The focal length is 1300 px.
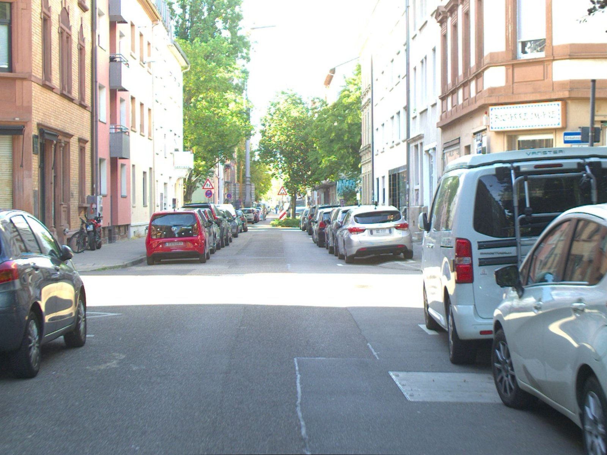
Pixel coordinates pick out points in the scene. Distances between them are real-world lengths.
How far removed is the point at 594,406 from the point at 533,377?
5.25 feet

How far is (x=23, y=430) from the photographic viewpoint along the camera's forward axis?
8.82 meters

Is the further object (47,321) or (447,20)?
(447,20)

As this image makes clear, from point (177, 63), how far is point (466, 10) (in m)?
37.5

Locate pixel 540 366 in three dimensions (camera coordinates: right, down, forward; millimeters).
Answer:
(1569, 911, 8630)

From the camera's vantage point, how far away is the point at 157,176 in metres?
63.9

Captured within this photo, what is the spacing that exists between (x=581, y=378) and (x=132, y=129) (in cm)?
4728

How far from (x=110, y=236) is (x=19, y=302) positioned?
31.8 metres

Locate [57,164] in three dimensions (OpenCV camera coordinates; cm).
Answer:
(-708, -180, 3728)

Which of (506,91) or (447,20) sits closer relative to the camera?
(506,91)

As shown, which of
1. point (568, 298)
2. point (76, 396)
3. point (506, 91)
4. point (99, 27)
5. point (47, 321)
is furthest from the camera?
point (99, 27)

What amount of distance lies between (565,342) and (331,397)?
276 centimetres

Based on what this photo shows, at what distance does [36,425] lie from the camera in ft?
29.3

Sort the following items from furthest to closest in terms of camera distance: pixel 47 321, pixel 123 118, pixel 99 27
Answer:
pixel 123 118 > pixel 99 27 > pixel 47 321

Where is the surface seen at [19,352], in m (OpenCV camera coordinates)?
(-2.48, 1.09, 11.36)

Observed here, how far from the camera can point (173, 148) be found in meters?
72.8

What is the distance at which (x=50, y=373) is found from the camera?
11694 mm

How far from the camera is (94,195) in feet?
144

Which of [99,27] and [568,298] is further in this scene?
[99,27]

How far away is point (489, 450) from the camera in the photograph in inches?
315

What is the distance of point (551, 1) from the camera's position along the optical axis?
32.1 m

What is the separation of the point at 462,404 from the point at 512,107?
23445 millimetres

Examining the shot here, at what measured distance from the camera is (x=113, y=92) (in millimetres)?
49121
